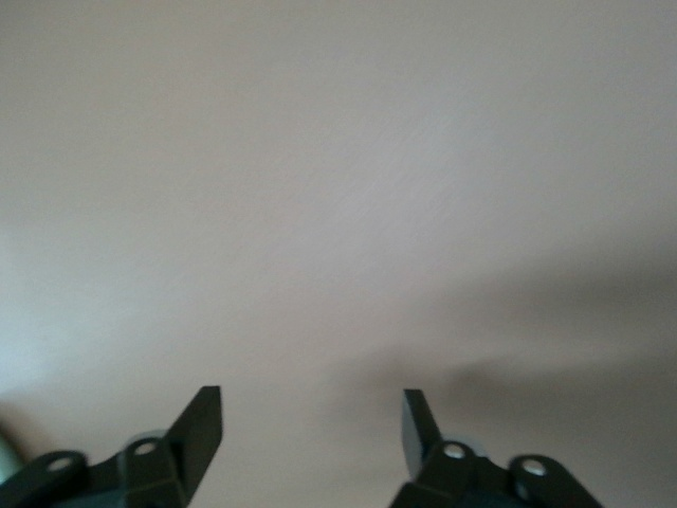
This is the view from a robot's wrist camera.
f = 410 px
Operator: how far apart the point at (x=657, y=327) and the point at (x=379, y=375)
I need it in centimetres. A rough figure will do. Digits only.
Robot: 13
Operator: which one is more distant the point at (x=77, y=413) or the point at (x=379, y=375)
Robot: point at (x=77, y=413)
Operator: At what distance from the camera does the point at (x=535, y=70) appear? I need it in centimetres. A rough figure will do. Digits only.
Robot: 19
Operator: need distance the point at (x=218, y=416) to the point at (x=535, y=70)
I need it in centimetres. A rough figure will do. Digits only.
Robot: 21
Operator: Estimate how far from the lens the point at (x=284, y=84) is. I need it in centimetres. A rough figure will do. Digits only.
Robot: 24
